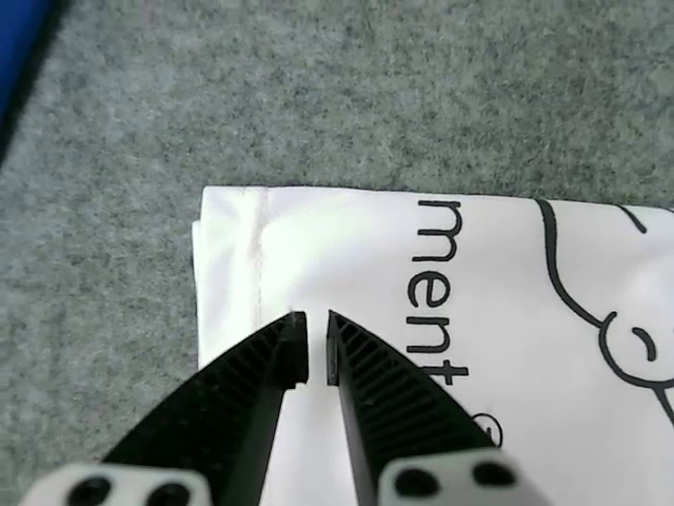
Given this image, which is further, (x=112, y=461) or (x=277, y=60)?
(x=277, y=60)

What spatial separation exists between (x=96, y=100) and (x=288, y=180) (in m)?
0.070

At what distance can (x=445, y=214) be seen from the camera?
159 millimetres

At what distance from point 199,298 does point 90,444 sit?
0.061 m

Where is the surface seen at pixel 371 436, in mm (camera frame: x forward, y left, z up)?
(83, -8, -33)

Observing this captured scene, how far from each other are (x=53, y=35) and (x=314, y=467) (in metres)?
0.167

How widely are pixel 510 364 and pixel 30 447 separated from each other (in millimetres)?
161

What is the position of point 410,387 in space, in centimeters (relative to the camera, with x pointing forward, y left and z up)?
(9.7, -1.7, -2.8)

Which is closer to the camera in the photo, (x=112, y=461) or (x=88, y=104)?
(x=112, y=461)

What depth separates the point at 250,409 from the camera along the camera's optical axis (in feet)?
0.294

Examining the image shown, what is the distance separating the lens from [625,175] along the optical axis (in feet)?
0.528

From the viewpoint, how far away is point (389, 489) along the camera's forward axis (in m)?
0.069

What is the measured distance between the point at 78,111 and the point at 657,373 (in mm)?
208

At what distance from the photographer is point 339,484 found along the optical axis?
15.1 cm

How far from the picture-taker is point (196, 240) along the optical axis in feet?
0.527

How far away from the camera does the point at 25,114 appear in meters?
0.163

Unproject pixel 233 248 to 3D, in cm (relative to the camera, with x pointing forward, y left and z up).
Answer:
(15.9, 3.0, 0.0)

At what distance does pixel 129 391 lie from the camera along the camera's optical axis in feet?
0.531

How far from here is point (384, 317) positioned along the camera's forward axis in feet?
0.506

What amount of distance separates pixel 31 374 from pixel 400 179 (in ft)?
0.463
